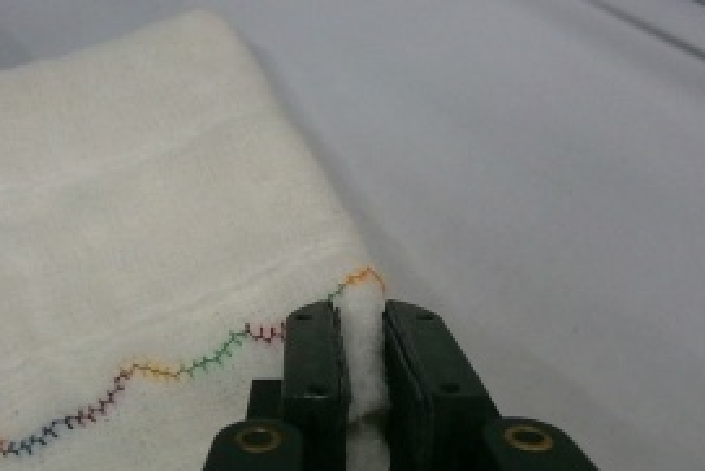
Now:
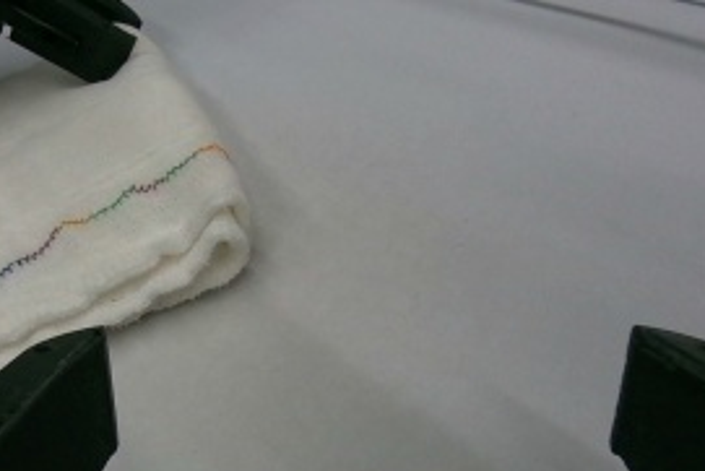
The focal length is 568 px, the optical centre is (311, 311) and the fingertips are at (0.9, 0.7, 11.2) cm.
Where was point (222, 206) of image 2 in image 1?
[385, 403]
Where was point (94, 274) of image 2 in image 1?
out of view
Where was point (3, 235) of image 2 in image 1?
[41, 367]
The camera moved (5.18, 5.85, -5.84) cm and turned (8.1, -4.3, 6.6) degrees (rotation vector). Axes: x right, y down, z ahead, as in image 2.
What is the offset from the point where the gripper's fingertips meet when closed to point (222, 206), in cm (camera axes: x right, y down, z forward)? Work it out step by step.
Same point in image 1: (385, 403)
Lens distortion: small
Corrected for the turn = (385, 403) rotated by (-8.1, 4.3, -6.6) degrees = (447, 477)
Parallax in y = 477 - 206 = 271 px
Pixels from centre = 477 - 311 = 166 px
Depth = (focal length * move down - pixels from centre * move ahead) / parallax = (568 * 5.85 - 166 * (-5.84)) / 271 = (3322.8 - (-969.44)) / 271 = 4292.24 / 271 = 15.8 cm
Right of the camera = (x - centre x) * depth / focal length = (222 - 311) * 15.8 / 568 = -2.5 cm
Down from the camera = (y - centre y) * depth / focal length = (206 - 311) * 15.8 / 568 = -2.9 cm
Offset = (right, down, depth) - fingertips = (-2.5, -2.9, 15.8) - (0.9, 0.7, 11.2) = (-3.4, -3.6, 4.6) cm
If I closed now, would that point be between the fingertips? no
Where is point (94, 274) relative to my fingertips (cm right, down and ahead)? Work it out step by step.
Same point in image 1: out of view, so can't triangulate
Depth ≈ 16.2 cm
Right of the camera = (x - centre x) * depth / focal length = (94 - 311) * 16.2 / 568 = -6.2 cm
Down from the camera = (y - centre y) * depth / focal length = (274 - 311) * 16.2 / 568 = -1.1 cm
Offset = (right, down, depth) - fingertips = (-6.2, -1.1, 16.2) - (0.9, 0.7, 11.2) = (-7.1, -1.8, 5.0) cm
If I closed now, would that point be between the fingertips? no
